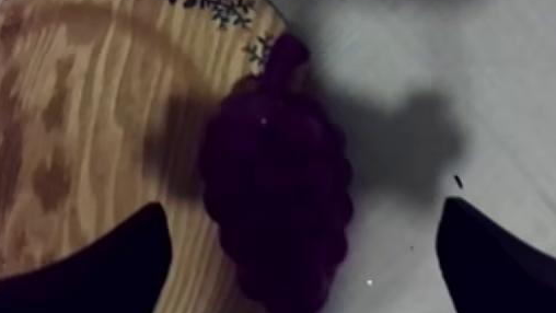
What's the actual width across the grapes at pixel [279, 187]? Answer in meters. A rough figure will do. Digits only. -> 0.06
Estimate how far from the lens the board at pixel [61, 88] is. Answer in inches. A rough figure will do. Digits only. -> 8
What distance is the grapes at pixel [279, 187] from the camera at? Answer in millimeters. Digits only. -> 151
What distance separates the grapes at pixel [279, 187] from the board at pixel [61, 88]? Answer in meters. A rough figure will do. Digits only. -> 0.14
